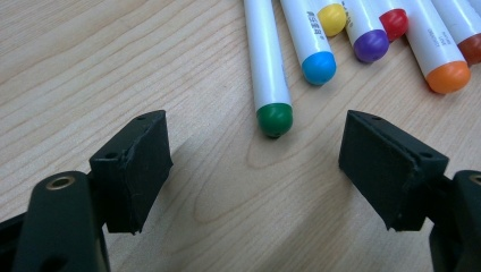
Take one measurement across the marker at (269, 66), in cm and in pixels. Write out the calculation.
Physical size ≈ 1.4 cm
Edge pixels: (250, 70), (282, 64)
Apparent size = √((282 - 250)² + (70 - 64)²) = 33 px
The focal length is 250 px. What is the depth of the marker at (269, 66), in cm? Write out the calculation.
Distance = focal length · physical size / apparent size = 250 · 1.4 / 33 = 10.6 cm
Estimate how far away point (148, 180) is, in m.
0.073
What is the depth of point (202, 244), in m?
0.090
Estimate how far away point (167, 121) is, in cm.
11.1
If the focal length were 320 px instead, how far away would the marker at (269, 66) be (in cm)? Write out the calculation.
Distance = focal length · physical size / apparent size = 320 · 1.4 / 33 = 13.6 cm
